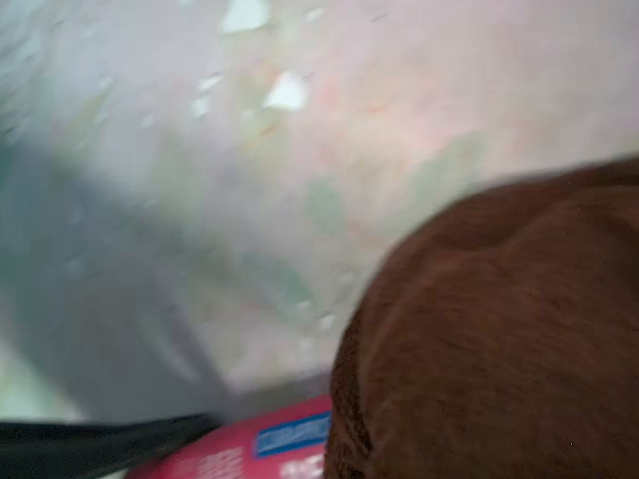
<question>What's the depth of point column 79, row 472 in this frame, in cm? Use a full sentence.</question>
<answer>Point column 79, row 472 appears at a camera distance of 13.0 centimeters.</answer>
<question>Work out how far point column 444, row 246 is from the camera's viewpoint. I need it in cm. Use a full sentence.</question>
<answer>Point column 444, row 246 appears at a camera distance of 9.4 centimeters.</answer>
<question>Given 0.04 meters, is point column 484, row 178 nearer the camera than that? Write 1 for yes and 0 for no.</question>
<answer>0</answer>
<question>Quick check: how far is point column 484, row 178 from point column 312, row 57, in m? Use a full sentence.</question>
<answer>The direct distance between point column 484, row 178 and point column 312, row 57 works out to 0.071 meters.</answer>
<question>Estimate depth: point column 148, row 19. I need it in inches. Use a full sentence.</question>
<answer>Point column 148, row 19 is at a depth of 6.9 inches.</answer>
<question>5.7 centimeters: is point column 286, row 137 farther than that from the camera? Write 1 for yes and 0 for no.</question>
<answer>1</answer>
